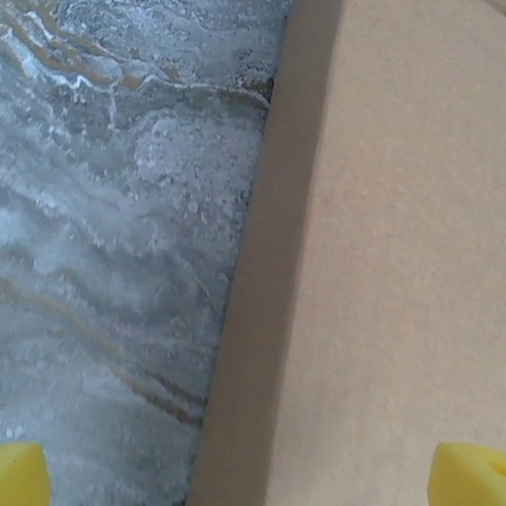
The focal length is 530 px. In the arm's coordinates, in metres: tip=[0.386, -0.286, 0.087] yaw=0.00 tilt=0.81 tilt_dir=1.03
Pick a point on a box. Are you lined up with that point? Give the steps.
Box: pixel (443, 283)
Going straight down, the gripper lands at: (127, 442)
Gap right in the picture ≈ 0.069 m
Gap up in the picture ≈ 0.043 m
Picture right, in the arm's axes = (cos(yaw), sin(yaw)) = (cos(0.00), sin(0.00)) = (1.000, 0.000)
Picture up, in the arm's axes = (-sin(yaw), cos(yaw)) = (0.000, 1.000)
Move = gap right · picture right + gap up · picture up = 0.069 · (1.000, 0.000) + 0.043 · (0.000, 1.000) = (0.069, 0.043) m
Goal = tip + move = (0.386, -0.286) + (0.069, 0.043) = (0.455, -0.243) m
Length of the move = √(0.069² + 0.043²) = 0.081 m
Lined up (within 0.02 m)? 0.081 ≥ 0.02, so no
